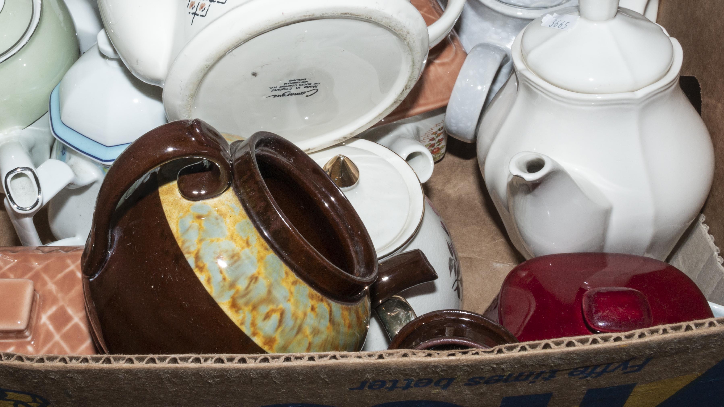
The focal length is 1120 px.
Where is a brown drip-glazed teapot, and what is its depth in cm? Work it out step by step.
Position in the image: (230, 251)
Endpoints: (93, 232), (432, 278)
Span in pixels = √((432 − 93)² + (278 − 232)²) = 342 px
Real span ≈ 17.5 cm
Distance from the camera = focal length × real span ÷ span in pixels = 1120 × 17.5 ÷ 342 = 57.3 cm
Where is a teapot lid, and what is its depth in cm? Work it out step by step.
Position in the image: (598, 43)
Endpoints: (521, 39), (672, 46)
Span in pixels = √((672 − 521)² + (46 − 39)²) = 151 px
Real span ≈ 8.7 cm
Distance from the camera = focal length × real span ÷ span in pixels = 1120 × 8.7 ÷ 151 = 64.5 cm
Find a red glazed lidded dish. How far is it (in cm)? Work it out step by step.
Position in the image: (593, 296)
Endpoints: (493, 301), (701, 292)
Span in pixels = √((701 − 493)² + (301 − 292)²) = 208 px
Real span ≈ 11.8 cm
Distance from the camera = focal length × real span ÷ span in pixels = 1120 × 11.8 ÷ 208 = 63.5 cm
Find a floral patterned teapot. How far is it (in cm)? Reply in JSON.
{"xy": [270, 2], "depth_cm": 61.4}
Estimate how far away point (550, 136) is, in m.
0.657
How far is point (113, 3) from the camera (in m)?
0.666
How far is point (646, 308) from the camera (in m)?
0.606
